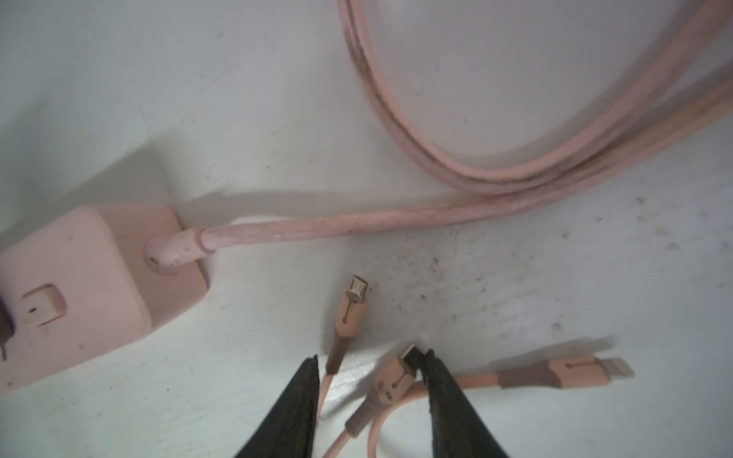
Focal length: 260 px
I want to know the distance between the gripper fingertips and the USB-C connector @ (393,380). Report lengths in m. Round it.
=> 0.01 m
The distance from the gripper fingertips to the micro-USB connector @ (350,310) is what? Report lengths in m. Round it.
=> 0.02 m
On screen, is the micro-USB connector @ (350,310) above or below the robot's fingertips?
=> above
